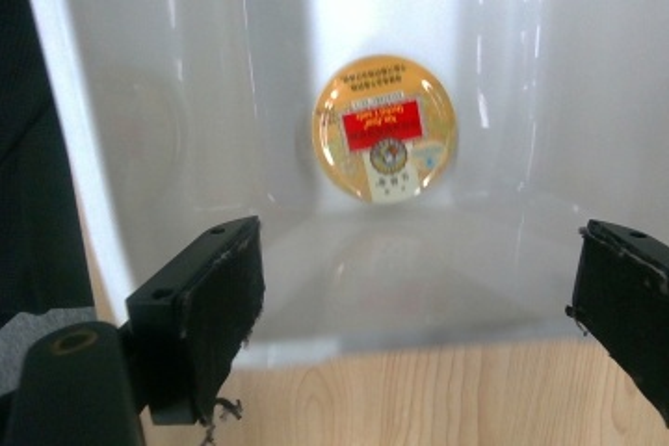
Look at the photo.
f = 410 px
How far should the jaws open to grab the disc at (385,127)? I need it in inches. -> 2.9 inches
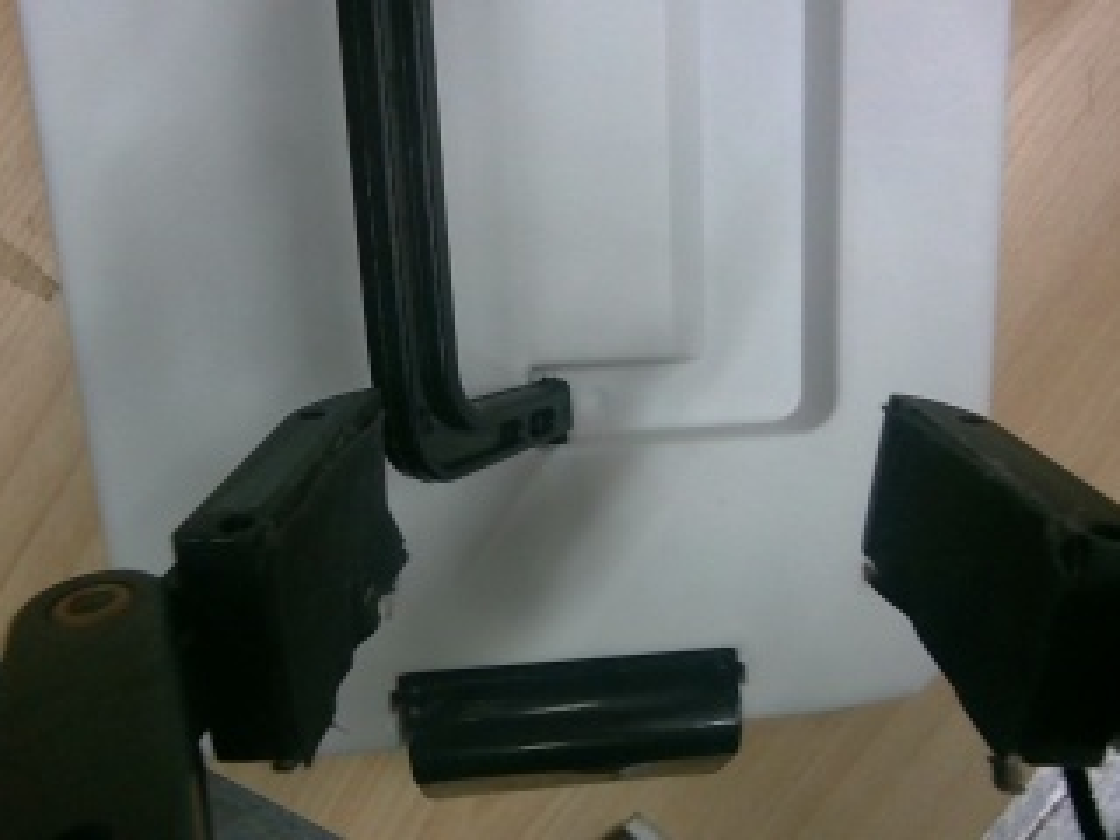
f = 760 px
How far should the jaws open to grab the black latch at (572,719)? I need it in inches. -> 0.9 inches
